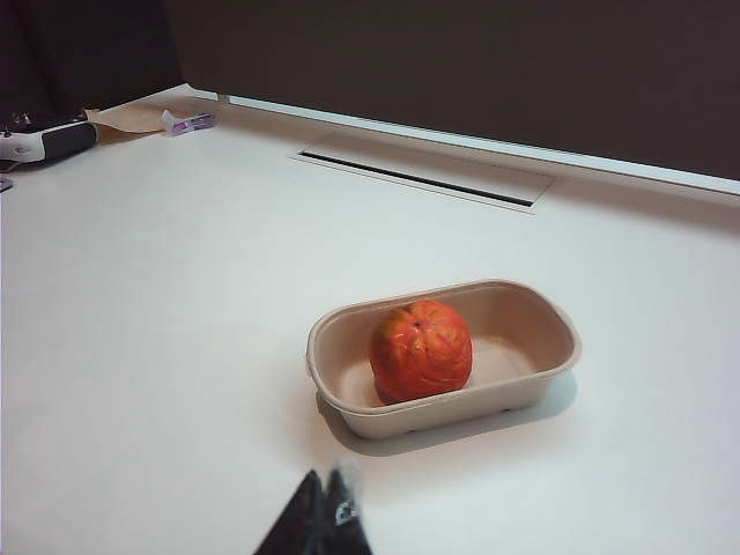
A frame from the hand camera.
For the spot at (x=630, y=276) versus the spot at (x=385, y=82), the deeper object is the spot at (x=385, y=82).
Between the spot at (x=527, y=531) and the spot at (x=104, y=313), the more distant from the lens is the spot at (x=104, y=313).
Comparing how far the spot at (x=709, y=405) and the spot at (x=615, y=180) are from the camera, the farther is the spot at (x=615, y=180).
The spot at (x=385, y=82) and the spot at (x=260, y=481) are 64.3 centimeters apart.
The camera depth at the spot at (x=260, y=481) is 34.4 centimeters.
The distance from the spot at (x=709, y=405) to the spot at (x=630, y=276) is 16.1 centimeters.
